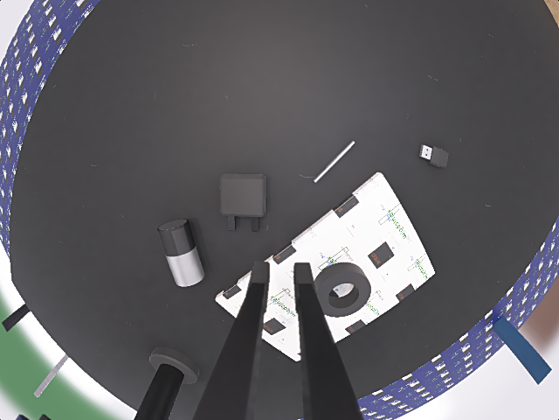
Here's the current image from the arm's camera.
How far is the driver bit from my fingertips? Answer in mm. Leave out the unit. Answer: 112
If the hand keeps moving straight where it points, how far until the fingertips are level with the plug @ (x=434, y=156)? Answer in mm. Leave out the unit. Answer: 77
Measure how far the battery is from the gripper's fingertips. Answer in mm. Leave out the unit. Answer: 112
